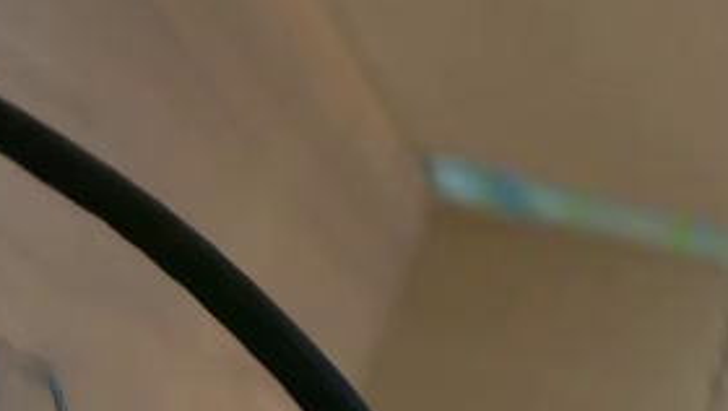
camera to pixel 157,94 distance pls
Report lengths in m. Roughly 0.679m.
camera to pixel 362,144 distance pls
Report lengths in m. Roughly 0.989m.
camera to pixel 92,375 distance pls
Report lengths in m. Roughly 0.675m.
